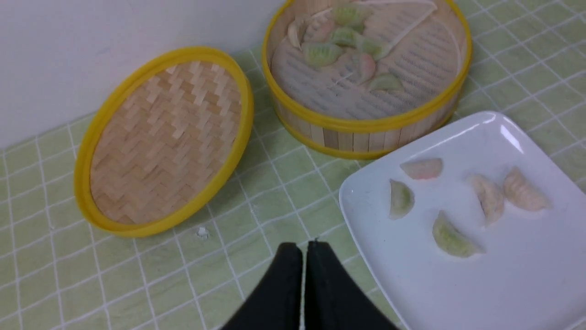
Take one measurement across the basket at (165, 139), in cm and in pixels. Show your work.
True span ≈ 26.1 cm
Edges: (93, 224), (235, 62)
Apparent span = √((235 - 93)² + (224 - 62)²) = 215 px
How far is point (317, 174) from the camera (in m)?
0.516
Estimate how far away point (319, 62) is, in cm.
55.8
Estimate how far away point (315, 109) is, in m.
0.524
